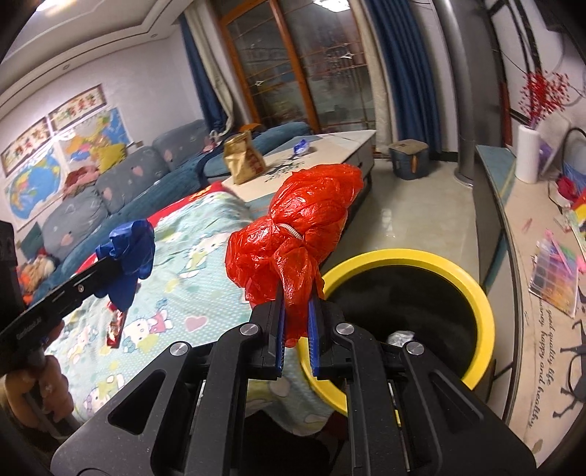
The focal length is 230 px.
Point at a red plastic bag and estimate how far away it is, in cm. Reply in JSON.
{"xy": [265, 253], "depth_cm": 12.1}
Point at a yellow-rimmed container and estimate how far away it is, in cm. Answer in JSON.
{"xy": [385, 291], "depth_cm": 36.1}
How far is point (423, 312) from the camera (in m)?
0.342
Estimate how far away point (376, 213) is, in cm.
130.9
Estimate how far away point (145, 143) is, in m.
2.467
